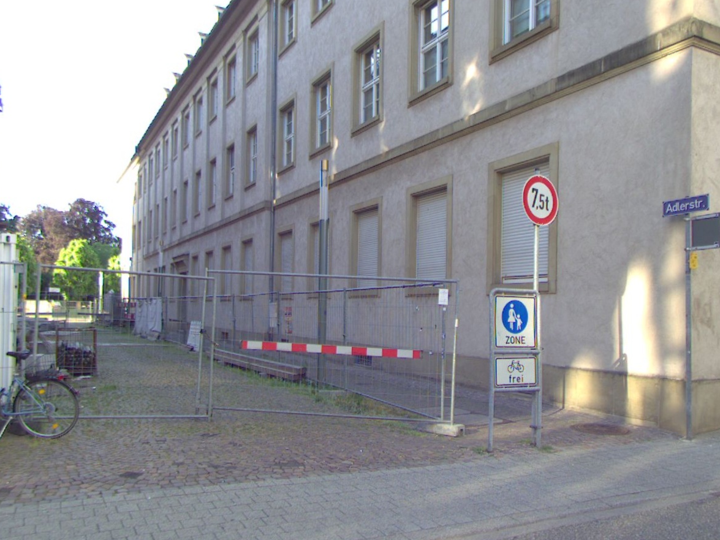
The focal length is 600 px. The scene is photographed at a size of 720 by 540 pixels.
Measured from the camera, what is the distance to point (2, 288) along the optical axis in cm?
751

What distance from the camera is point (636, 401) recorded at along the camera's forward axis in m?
8.58

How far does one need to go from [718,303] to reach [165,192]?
3326cm

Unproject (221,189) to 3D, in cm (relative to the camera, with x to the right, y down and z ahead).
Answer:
(-611, -340, 2641)

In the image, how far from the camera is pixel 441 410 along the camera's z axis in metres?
8.64

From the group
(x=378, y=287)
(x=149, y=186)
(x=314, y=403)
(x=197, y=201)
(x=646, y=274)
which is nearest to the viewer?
(x=314, y=403)

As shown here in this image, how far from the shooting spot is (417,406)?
30.0ft

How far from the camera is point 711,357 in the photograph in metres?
8.48

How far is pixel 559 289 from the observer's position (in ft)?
32.6

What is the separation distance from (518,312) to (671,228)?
270 cm

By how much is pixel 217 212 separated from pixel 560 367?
19.5m

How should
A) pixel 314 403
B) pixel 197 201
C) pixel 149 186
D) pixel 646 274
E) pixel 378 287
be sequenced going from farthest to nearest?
1. pixel 149 186
2. pixel 197 201
3. pixel 378 287
4. pixel 646 274
5. pixel 314 403

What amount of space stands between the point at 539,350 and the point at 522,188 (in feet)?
12.3

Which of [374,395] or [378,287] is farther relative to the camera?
[378,287]

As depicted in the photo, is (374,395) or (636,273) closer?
(636,273)

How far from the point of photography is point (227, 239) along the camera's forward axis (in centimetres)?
2585

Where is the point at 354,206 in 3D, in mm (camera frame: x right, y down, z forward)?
(-167, -1627, 16404)

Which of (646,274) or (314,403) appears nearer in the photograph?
(314,403)

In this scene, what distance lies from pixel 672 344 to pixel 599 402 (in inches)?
55.9

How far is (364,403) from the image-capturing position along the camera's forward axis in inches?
363

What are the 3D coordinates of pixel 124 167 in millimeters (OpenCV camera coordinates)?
(-21350, -8946, 54037)

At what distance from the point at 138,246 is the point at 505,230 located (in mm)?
40679

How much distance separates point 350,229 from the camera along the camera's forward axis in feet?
53.6
